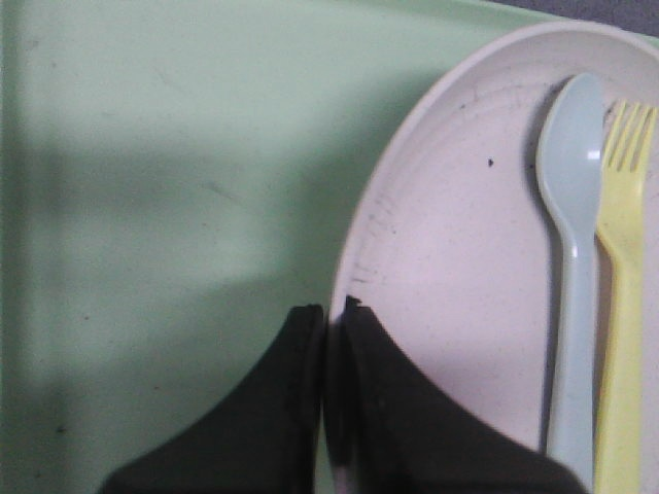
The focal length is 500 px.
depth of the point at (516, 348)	174 mm
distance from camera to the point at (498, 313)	171 mm
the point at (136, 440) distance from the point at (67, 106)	98 mm
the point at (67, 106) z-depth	152 mm
